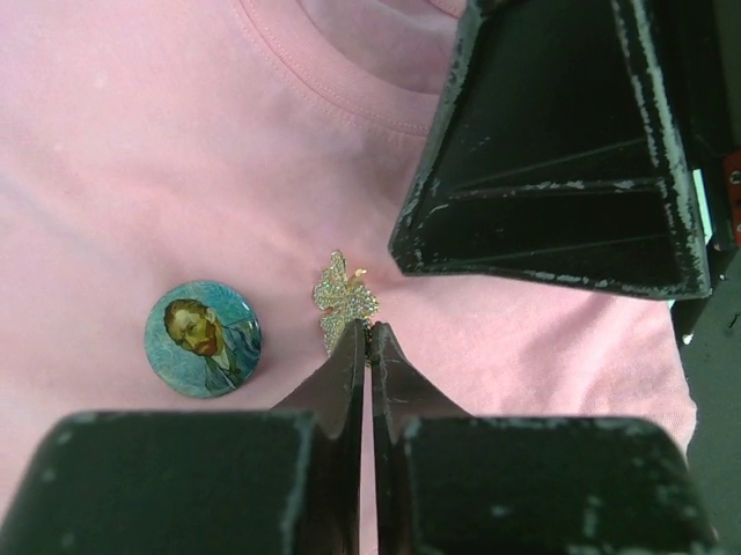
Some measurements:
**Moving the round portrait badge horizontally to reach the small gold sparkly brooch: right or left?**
right

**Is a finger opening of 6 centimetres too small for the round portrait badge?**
no

